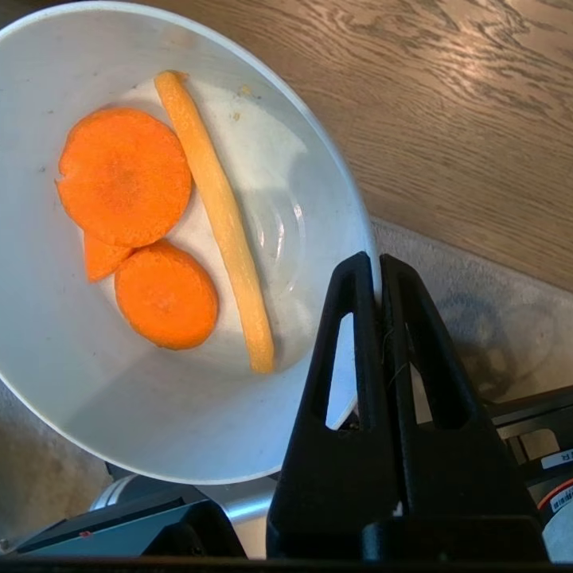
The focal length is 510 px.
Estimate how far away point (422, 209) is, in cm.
76.0
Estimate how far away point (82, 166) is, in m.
0.154
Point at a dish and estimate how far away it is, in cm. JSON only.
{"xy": [21, 334], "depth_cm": 15.1}
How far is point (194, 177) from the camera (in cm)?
15.2
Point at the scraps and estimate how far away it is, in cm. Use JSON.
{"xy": [128, 179], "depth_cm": 15.5}
